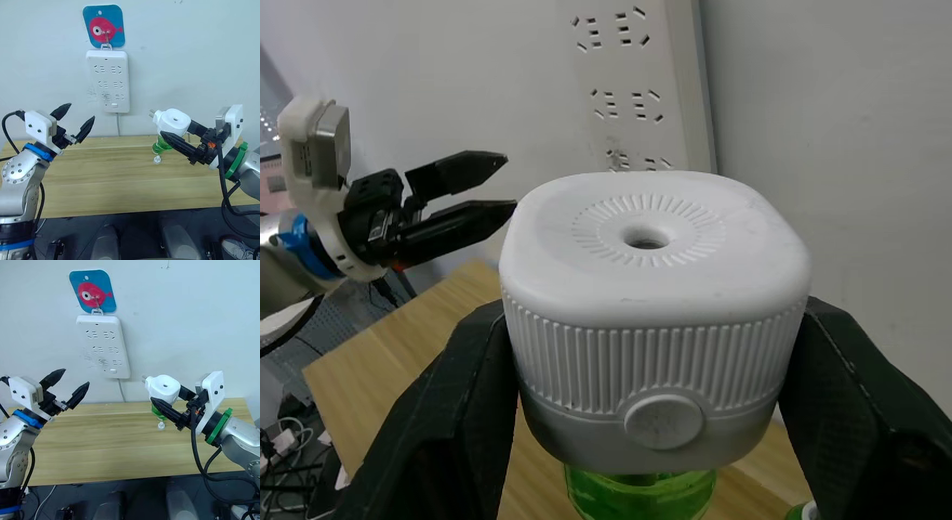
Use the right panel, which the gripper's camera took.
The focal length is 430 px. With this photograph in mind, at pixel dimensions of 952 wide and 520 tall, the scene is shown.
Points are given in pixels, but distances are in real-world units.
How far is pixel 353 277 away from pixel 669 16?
0.829 feet

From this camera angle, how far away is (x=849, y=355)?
0.067 meters

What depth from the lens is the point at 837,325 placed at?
0.074 m

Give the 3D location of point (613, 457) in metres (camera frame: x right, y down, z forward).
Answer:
(0.001, 0.036, 0.076)

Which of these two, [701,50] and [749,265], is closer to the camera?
[749,265]

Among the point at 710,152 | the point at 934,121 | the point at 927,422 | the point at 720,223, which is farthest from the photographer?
the point at 710,152

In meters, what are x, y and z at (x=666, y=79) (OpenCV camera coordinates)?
(0.033, -0.102, 0.239)

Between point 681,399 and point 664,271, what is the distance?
2.1 centimetres

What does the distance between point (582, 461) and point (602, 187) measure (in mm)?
59

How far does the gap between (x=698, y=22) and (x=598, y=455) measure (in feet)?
0.723

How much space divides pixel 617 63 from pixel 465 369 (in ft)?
0.769

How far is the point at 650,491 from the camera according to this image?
0.087 meters

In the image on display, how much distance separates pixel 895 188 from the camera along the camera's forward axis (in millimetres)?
213

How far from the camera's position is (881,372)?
0.064 m

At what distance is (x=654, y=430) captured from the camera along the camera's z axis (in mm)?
71

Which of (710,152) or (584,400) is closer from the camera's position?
(584,400)

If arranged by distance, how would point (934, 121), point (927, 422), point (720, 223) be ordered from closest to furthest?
point (927, 422) < point (720, 223) < point (934, 121)

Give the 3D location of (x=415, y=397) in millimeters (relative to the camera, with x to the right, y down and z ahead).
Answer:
(-29, 21, 63)

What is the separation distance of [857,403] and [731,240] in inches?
1.27

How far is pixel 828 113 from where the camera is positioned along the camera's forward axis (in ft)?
0.715

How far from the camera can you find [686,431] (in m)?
0.071

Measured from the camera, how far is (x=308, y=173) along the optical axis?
0.236m

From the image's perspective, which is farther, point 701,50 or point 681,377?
point 701,50
